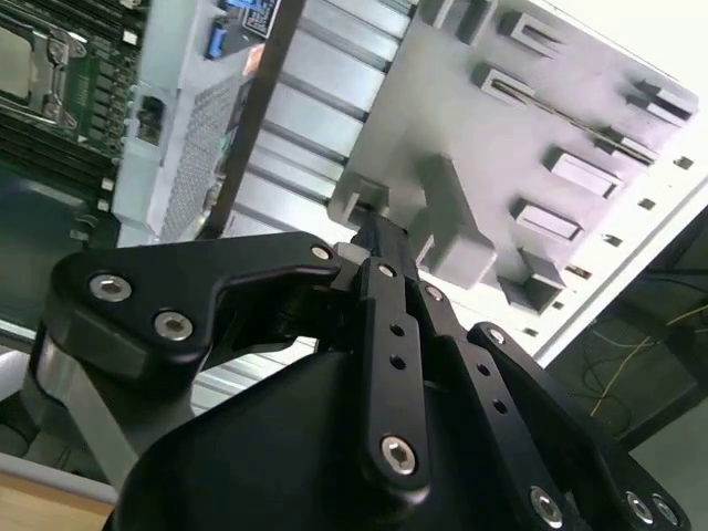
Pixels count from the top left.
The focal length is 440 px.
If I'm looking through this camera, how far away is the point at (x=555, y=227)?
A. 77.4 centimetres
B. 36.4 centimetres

B

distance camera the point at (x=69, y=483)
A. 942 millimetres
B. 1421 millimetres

A

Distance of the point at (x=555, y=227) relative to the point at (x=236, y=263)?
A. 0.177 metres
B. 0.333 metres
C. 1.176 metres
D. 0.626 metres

B

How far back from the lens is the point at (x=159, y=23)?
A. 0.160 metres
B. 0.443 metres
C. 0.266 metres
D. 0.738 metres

A

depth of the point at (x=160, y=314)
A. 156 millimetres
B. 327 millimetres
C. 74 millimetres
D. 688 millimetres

C

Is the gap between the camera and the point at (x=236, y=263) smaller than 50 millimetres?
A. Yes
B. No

B

